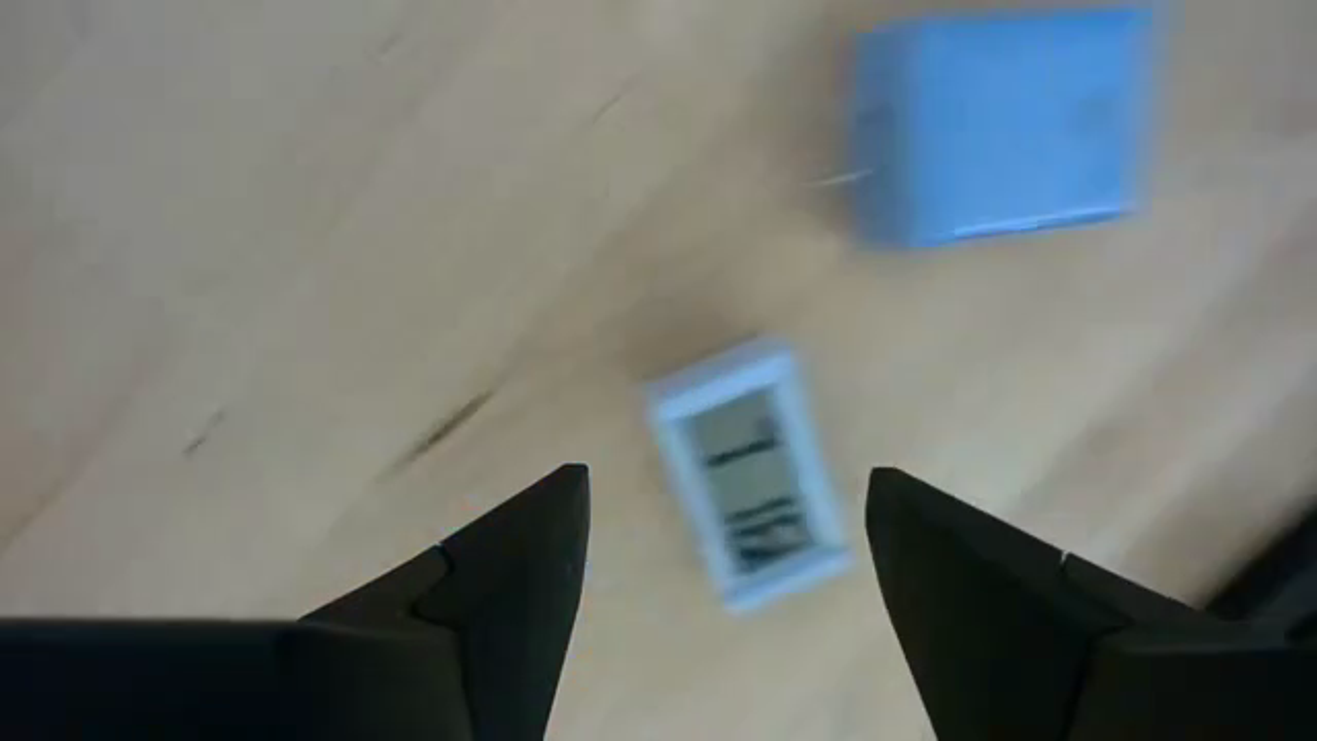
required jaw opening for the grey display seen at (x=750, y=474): 2.1 centimetres
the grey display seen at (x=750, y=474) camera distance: 15.9 centimetres
